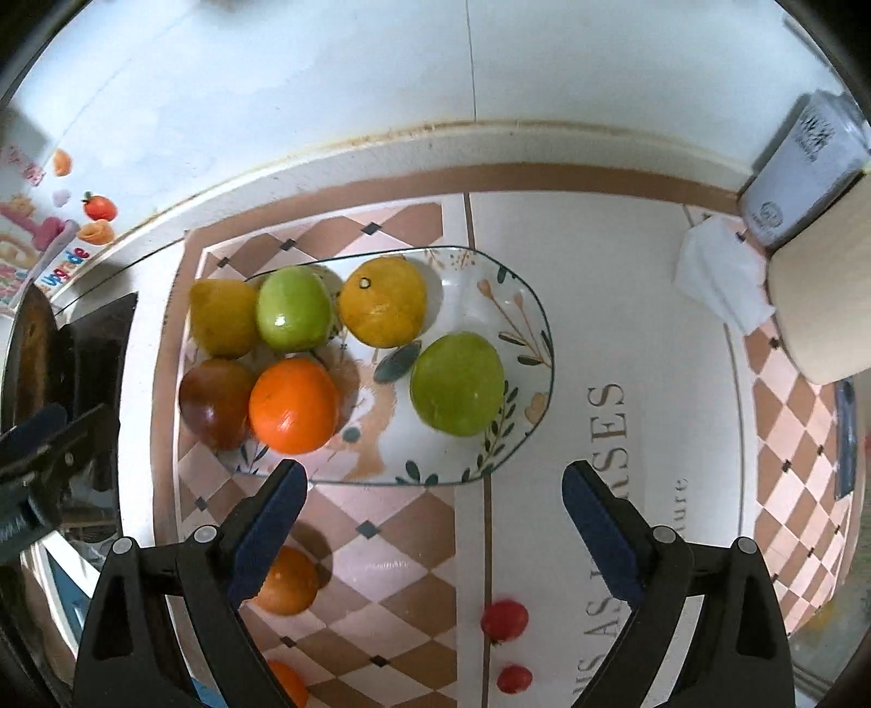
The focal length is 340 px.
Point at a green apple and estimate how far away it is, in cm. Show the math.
Pixel: (458, 377)
Edge pixels: (457, 333), (457, 435)
Size in pixels = 435 - 333 = 102 px
Actual size ≈ 5.6 cm
Distance from the camera = focal length * actual size / size in pixels = 340 * 5.6 / 102 = 18.7 cm
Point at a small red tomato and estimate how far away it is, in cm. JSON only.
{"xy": [506, 618], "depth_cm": 17.0}
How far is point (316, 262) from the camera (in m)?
0.235
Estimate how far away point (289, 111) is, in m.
0.199
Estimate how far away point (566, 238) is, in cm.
24.4
